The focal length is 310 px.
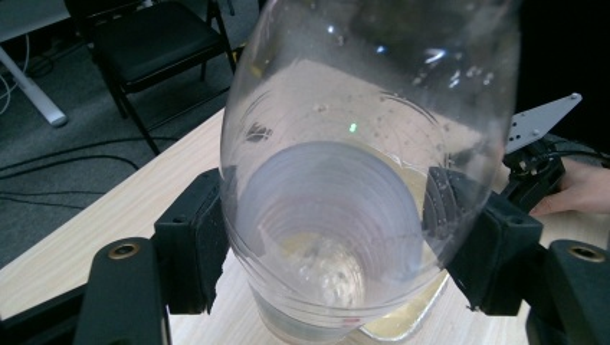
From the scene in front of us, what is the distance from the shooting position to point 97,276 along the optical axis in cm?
5.8

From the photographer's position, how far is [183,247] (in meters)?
0.070

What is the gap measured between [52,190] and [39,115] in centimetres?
50.7

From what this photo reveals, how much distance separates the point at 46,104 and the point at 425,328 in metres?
1.838

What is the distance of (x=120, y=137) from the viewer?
4.582ft

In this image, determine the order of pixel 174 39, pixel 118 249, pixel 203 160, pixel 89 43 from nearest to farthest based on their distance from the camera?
1. pixel 118 249
2. pixel 203 160
3. pixel 89 43
4. pixel 174 39

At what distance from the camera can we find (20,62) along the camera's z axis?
174.3cm

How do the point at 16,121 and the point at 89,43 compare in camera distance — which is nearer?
the point at 89,43

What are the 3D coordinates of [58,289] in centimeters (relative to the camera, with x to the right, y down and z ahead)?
(-30.0, 14.2, 37.7)

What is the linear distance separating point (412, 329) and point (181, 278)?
0.656ft

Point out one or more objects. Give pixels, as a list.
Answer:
- bottle (360, 144)

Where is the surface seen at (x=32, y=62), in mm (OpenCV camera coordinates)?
(-1545, -626, 1757)

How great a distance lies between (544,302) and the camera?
65 mm

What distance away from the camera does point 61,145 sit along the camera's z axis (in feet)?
4.483

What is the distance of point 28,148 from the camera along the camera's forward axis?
4.462ft

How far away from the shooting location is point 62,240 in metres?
0.417

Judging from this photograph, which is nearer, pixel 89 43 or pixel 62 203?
pixel 89 43

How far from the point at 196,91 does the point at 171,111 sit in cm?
16.9
